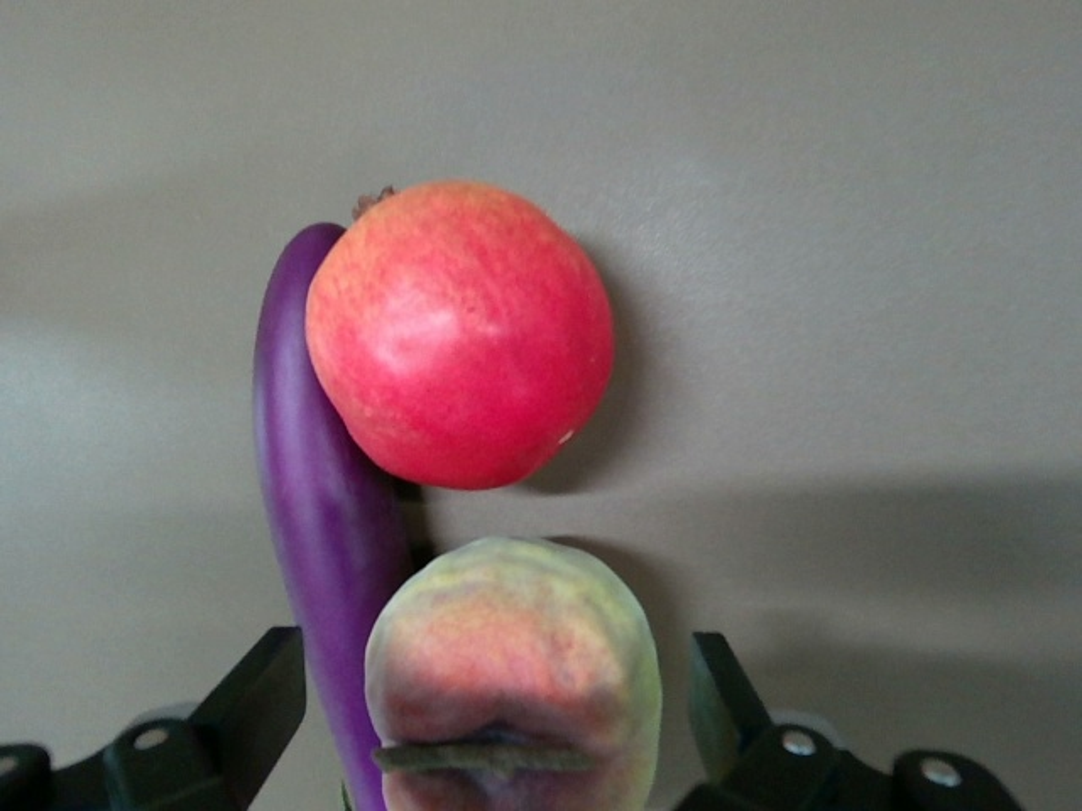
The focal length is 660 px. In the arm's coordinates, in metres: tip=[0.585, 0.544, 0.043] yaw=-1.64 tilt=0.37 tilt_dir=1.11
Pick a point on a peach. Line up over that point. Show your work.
Peach: pixel (508, 651)
Spot straight below the gripper: (502, 646)
Error right in the picture ≈ 0.007 m
Error up in the picture ≈ 0.003 m
Picture right, in the arm's axes = (cos(yaw), sin(yaw)) = (cos(-1.64), sin(-1.64)) = (-0.069, -0.998)
Picture up, in the arm's axes = (-sin(yaw), cos(yaw)) = (0.998, -0.069)
Move = error right · picture right + error up · picture up = 0.007 · (-0.069, -0.998) + 0.003 · (0.998, -0.069) = (0.003, -0.007) m
New position = tip + move = (0.585, 0.544) + (0.003, -0.007) = (0.588, 0.537) m
Distance to move = √(0.003² + (-0.007)²) = 0.008 m
Lined up already (within 0.02 m)? 0.008 < 0.02, so yes
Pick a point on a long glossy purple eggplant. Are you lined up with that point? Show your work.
Long glossy purple eggplant: pixel (322, 507)
Spot straight below the gripper: (502, 646)
Error right in the picture ≈ -0.052 m
Error up in the picture ≈ 0.033 m
Picture right, in the arm's axes = (cos(yaw), sin(yaw)) = (cos(-1.64), sin(-1.64)) = (-0.069, -0.998)
Picture up, in the arm's axes = (-sin(yaw), cos(yaw)) = (0.998, -0.069)
Move = error right · picture right + error up · picture up = -0.052 · (-0.069, -0.998) + 0.033 · (0.998, -0.069) = (0.037, 0.050) m
New position = tip + move = (0.585, 0.544) + (0.037, 0.050) = (0.622, 0.594) m
Distance to move = √(0.037² + 0.050²) = 0.062 m
Lined up (within 0.02 m)? 0.062 ≥ 0.02, so no
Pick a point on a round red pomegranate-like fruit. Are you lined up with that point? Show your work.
Round red pomegranate-like fruit: pixel (460, 333)
Spot straight below the gripper: (502, 646)
Error right in the picture ≈ 0.002 m
Error up in the picture ≈ 0.075 m
Picture right, in the arm's axes = (cos(yaw), sin(yaw)) = (cos(-1.64), sin(-1.64)) = (-0.069, -0.998)
Picture up, in the arm's axes = (-sin(yaw), cos(yaw)) = (0.998, -0.069)
Move = error right · picture right + error up · picture up = 0.002 · (-0.069, -0.998) + 0.075 · (0.998, -0.069) = (0.075, -0.007) m
New position = tip + move = (0.585, 0.544) + (0.075, -0.007) = (0.660, 0.537) m
Distance to move = √(0.075² + (-0.007)²) = 0.075 m
Lined up (within 0.02 m)? 0.075 ≥ 0.02, so no
